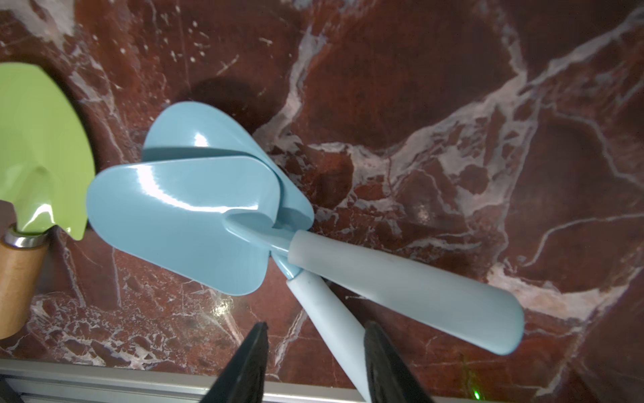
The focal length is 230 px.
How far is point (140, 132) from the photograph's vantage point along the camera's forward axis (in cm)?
12.7

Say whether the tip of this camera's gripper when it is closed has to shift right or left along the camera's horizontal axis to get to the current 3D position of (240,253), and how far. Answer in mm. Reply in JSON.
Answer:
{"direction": "left", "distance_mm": 43}

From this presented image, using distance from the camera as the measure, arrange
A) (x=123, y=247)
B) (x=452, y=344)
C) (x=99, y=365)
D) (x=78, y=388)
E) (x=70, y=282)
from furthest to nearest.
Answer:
(x=78, y=388) → (x=99, y=365) → (x=70, y=282) → (x=452, y=344) → (x=123, y=247)

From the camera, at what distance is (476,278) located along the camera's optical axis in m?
0.126

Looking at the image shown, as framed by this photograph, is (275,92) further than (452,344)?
No

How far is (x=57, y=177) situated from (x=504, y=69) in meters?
0.251

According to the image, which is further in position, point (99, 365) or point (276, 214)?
point (99, 365)

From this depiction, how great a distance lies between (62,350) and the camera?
0.227m

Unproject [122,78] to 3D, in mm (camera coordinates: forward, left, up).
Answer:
(117, 101, 60)

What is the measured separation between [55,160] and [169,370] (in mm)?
184

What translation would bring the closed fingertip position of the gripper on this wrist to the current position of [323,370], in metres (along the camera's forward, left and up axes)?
(0.079, -0.005, -0.070)

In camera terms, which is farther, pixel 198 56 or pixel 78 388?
pixel 78 388

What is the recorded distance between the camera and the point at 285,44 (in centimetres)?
10.0

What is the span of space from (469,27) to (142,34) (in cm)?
14.5

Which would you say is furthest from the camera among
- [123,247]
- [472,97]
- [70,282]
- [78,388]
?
[78,388]

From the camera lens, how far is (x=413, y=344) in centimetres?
15.0

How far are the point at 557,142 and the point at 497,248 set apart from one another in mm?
52

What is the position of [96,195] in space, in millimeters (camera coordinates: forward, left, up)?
(109, 105, 3)

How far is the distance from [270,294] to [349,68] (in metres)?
0.134

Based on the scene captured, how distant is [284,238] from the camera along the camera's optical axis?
116 millimetres

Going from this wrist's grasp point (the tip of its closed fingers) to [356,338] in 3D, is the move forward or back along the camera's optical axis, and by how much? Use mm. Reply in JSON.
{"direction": "forward", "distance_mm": 30}

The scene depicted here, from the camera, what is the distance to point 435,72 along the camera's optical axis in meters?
0.095

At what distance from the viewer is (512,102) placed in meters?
0.094

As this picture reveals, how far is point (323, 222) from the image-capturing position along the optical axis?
12.8 cm

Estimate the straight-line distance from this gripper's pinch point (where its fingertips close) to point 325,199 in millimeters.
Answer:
59

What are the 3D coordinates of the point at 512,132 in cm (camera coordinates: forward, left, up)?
(9.8, -8.6, 2.8)

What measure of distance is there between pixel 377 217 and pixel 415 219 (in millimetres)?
19
